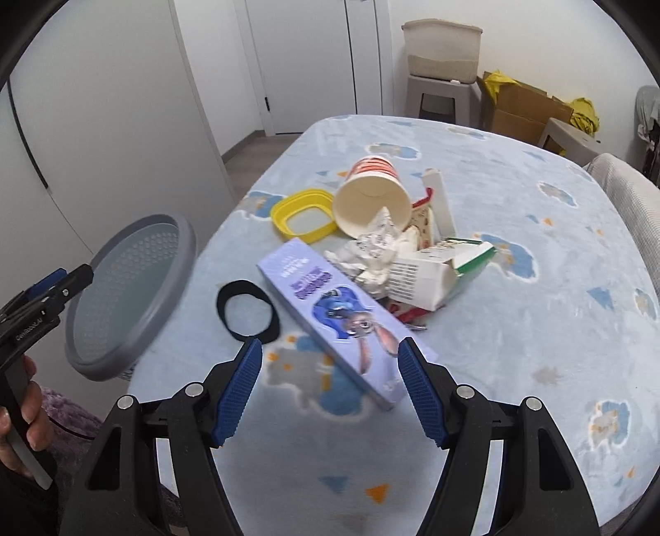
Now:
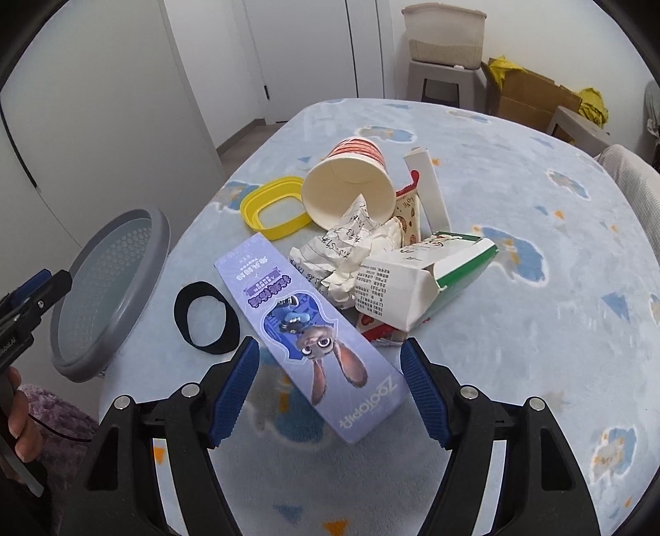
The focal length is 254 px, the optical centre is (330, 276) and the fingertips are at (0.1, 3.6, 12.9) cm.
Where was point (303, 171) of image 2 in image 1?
[323, 184]
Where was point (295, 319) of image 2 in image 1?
[340, 307]
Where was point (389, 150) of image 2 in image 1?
[398, 167]
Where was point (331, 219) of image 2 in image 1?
[355, 228]
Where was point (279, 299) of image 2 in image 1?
[323, 291]
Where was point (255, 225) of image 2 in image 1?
[287, 231]
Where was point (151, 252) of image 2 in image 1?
[182, 256]
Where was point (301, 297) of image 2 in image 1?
[342, 290]
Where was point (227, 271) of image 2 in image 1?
[271, 270]
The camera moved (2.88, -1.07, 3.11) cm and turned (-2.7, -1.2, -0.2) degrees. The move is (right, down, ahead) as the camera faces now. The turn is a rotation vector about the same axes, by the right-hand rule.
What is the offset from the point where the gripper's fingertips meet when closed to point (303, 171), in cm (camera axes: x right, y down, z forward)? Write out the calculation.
In image 1: (323, 184)
Lens distortion: small
Corrected for the turn = (323, 184) rotated by (2.7, 1.2, 0.2) degrees = (329, 170)
Parallax in x = 329 - 303 = 26 px
Pixels from centre = 329 - 330 = -1 px
Depth = (focal length * move right - pixels from centre * move ahead) / parallax = (254 * 2.88 - (-1) * 3.11) / 26 = (731.52 - (-3.11)) / 26 = 734.63 / 26 = 28.3 cm
Right of the camera ≈ -3.2 cm
Down from the camera ≈ -12.4 cm
Offset = (right, down, depth) - fingertips = (-3.2, -12.4, 28.3) - (0.1, 3.6, 12.9) = (-3.3, -16.0, 15.4) cm
Would closing now pinch that exact spot? no
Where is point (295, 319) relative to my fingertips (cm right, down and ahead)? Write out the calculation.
In image 1: (340, 307)
Lens distortion: small
Corrected for the turn = (340, 307) rotated by (2.7, 1.2, 0.2) degrees = (345, 295)
Parallax in x = 345 - 295 = 50 px
Pixels from centre = 345 - 330 = 15 px
Depth = (focal length * move right - pixels from centre * move ahead) / parallax = (254 * 2.88 - 15 * 3.11) / 50 = (731.52 - 46.65) / 50 = 684.87 / 50 = 13.7 cm
Right of the camera = (x - centre x) * depth / focal length = (295 - 330) * 13.7 / 254 = -1.9 cm
Down from the camera = (y - centre y) * depth / focal length = (319 - 276) * 13.7 / 254 = 2.3 cm
Offset = (right, down, depth) - fingertips = (-1.9, 2.3, 13.7) - (0.1, 3.6, 12.9) = (-2.0, -1.3, 0.8) cm
Would closing now pinch that exact spot? maybe
